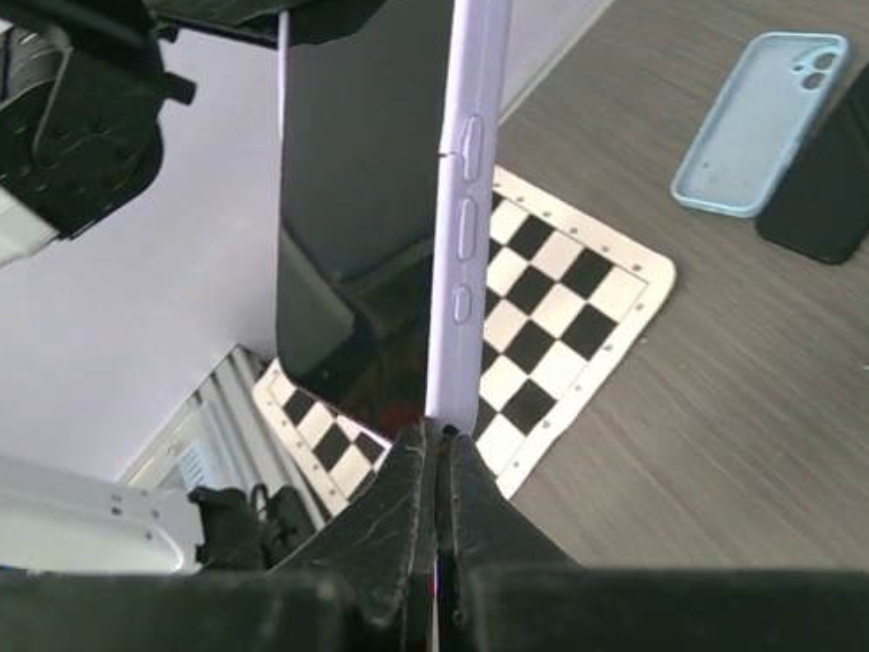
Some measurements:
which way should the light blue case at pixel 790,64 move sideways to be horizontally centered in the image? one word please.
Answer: left
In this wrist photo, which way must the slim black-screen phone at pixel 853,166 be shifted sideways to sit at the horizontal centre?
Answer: left
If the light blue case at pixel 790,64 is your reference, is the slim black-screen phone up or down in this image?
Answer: down
